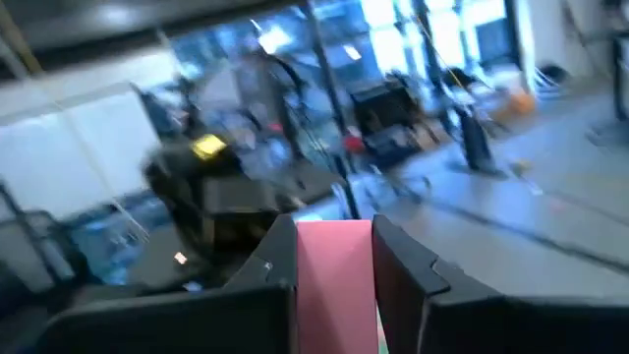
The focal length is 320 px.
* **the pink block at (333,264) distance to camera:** 90 mm
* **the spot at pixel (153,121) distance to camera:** 2939 mm
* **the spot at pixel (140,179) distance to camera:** 2848 mm
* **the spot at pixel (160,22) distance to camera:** 3002 mm
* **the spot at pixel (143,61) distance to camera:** 2992 mm
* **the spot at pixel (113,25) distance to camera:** 2871 mm
